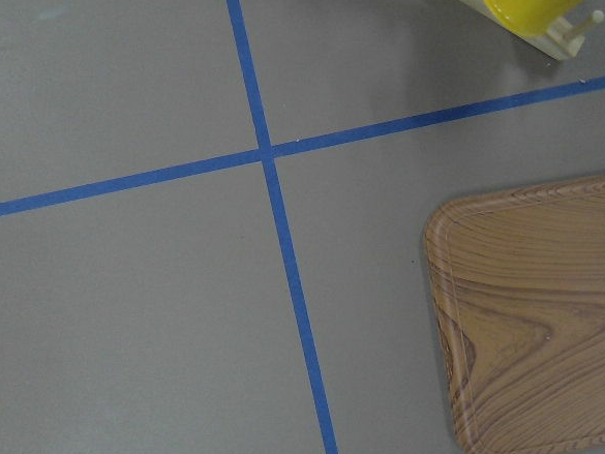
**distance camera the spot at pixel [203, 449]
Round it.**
Looks like 39 centimeters.

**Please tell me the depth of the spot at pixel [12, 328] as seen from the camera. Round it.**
That's 39 centimeters.

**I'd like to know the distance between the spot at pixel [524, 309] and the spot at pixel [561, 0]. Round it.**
I'd say 23 centimeters.

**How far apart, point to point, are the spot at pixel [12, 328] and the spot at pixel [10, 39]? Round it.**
I'd say 23 centimeters.

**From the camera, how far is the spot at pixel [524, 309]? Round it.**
The camera is 38 centimeters from the spot at pixel [524, 309].

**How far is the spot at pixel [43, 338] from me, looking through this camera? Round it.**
The camera is 39 centimeters from the spot at pixel [43, 338].

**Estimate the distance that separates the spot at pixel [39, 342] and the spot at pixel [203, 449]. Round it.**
Approximately 16 centimeters.

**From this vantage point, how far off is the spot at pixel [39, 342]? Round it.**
39 centimeters or so.

